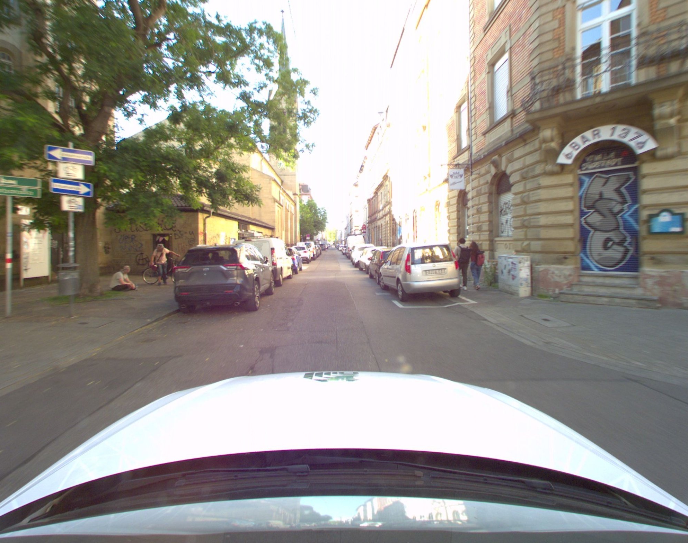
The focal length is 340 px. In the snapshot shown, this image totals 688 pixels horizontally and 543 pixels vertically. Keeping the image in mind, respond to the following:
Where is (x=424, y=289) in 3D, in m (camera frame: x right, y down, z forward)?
(2.11, 0.45, 9.17)

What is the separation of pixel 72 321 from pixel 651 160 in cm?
1283

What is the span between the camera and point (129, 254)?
16.1 metres

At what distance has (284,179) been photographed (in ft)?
193

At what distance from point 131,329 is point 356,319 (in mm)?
4421

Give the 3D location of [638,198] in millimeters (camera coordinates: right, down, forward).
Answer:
(6705, -1687, 7959)

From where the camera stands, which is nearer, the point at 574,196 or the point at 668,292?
the point at 668,292

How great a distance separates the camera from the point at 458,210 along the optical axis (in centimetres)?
1527

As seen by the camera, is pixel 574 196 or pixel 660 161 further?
pixel 574 196

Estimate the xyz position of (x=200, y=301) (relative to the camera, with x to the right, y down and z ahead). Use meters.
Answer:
(-3.22, 0.65, 7.39)

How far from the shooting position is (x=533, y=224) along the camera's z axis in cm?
944

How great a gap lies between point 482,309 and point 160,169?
8.95 metres

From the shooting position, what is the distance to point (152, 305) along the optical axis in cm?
856

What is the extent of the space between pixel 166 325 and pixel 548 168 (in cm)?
985

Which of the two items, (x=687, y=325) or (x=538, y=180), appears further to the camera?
(x=538, y=180)

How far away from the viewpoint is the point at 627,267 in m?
8.37

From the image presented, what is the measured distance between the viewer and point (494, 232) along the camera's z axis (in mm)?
12149

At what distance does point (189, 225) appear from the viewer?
52.9 feet

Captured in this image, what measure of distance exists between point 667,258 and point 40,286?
60.3ft

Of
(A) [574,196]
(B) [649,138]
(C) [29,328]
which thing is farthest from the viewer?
(A) [574,196]

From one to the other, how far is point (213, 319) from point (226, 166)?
4830mm

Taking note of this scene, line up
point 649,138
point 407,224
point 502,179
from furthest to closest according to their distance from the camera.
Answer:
1. point 407,224
2. point 502,179
3. point 649,138

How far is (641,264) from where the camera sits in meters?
8.02
